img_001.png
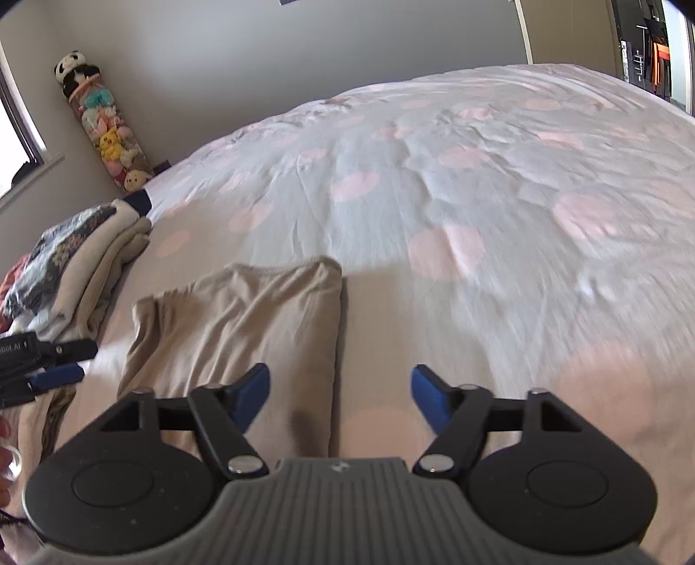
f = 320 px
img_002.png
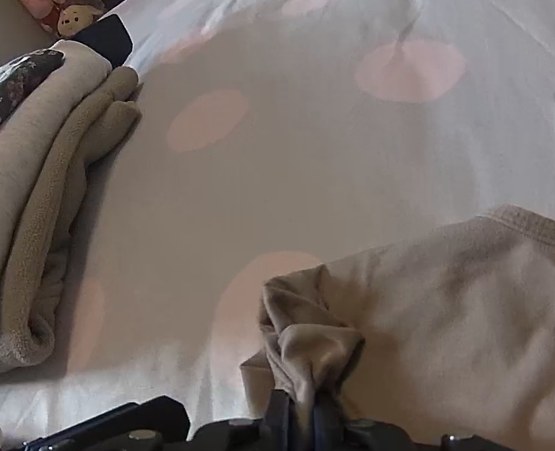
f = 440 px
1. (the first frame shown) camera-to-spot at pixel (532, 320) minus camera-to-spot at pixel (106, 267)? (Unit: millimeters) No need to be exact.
-218 mm.
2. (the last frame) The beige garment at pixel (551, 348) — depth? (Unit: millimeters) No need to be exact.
112 mm.
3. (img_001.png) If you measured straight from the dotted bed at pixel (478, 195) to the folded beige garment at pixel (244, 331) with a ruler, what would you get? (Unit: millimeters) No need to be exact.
267 mm.
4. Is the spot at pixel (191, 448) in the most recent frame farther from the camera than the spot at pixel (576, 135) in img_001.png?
Nope.
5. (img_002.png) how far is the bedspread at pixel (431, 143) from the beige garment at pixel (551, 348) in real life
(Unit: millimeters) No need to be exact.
135 mm.
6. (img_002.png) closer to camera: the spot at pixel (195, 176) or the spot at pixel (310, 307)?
The spot at pixel (310, 307).
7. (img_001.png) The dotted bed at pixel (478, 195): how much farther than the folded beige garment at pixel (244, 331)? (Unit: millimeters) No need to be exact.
67 mm.
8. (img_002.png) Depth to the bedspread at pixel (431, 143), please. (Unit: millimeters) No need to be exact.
223 mm.
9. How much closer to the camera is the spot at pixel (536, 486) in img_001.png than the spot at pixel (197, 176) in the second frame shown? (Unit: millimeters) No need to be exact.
249 mm.
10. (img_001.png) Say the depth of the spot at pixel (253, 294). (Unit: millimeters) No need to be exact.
285 mm.
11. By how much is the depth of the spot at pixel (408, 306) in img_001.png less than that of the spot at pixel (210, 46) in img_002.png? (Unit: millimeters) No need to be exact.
183 mm.
